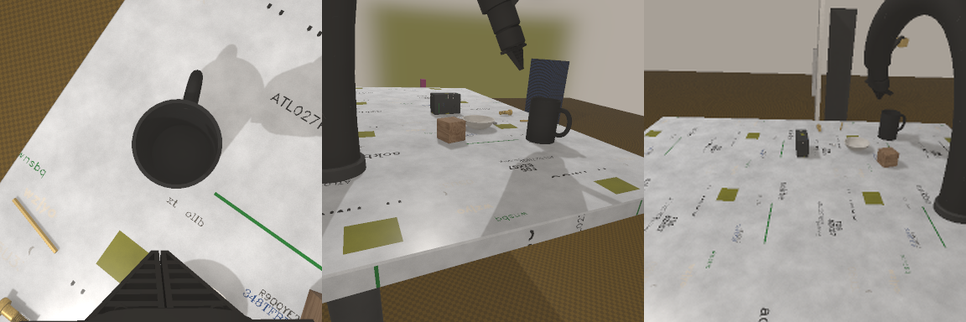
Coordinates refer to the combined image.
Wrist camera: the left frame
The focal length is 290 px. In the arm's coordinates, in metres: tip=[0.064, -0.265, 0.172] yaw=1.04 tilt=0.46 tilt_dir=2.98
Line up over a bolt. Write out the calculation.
Bolt: at (8, 311)
Going straight down, the gripper lands at: (175, 219)
Gap right in the image: about -0.178 m
Gap up in the image: about -0.099 m
Image right, in the arm's axes = (cos(yaw), sin(yaw)) = (cos(1.04), sin(1.04)) = (0.506, 0.862)
Image up, in the arm's axes = (-sin(yaw), cos(yaw)) = (-0.862, 0.506)
Move = gap right * image right + gap up * image up = -0.178 * (0.506, 0.862) + (-0.099) * (-0.862, 0.506) = (-0.005, -0.204) m
New position = tip + move = (0.064, -0.265) + (-0.005, -0.204) = (0.059, -0.469) m
Distance to move = sqrt((-0.005)^2 + (-0.204)^2) = 0.204 m
Lined up to begin with (within 0.02 m)? 0.204 >= 0.02, so no
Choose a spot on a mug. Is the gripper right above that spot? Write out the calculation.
Mug: at (178, 140)
Going straight down, the gripper lands at: (175, 219)
Gap right in the image: about 0.004 m
Gap up in the image: about 0.082 m
Image right, in the arm's axes = (cos(yaw), sin(yaw)) = (cos(1.04), sin(1.04)) = (0.506, 0.862)
Image up, in the arm's axes = (-sin(yaw), cos(yaw)) = (-0.862, 0.506)
Move = gap right * image right + gap up * image up = 0.004 * (0.506, 0.862) + 0.082 * (-0.862, 0.506) = (-0.069, 0.045) m
New position = tip + move = (0.064, -0.265) + (-0.069, 0.045) = (-0.005, -0.220) m
Distance to move = sqrt((-0.069)^2 + 0.045^2) = 0.082 m
Lined up (within 0.02 m)? 0.082 >= 0.02, so no
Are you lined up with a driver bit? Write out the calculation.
Driver bit: at (35, 225)
Going straight down, the gripper lands at: (175, 219)
Gap right in the image: about -0.154 m
Gap up in the image: about -0.009 m
Image right, in the arm's axes = (cos(yaw), sin(yaw)) = (cos(1.04), sin(1.04)) = (0.506, 0.862)
Image up, in the arm's axes = (-sin(yaw), cos(yaw)) = (-0.862, 0.506)
Move = gap right * image right + gap up * image up = -0.154 * (0.506, 0.862) + (-0.009) * (-0.862, 0.506) = (-0.070, -0.137) m
New position = tip + move = (0.064, -0.265) + (-0.070, -0.137) = (-0.006, -0.402) m
Distance to move = sqrt((-0.070)^2 + (-0.137)^2) = 0.154 m
Lined up (within 0.02 m)? 0.154 >= 0.02, so no
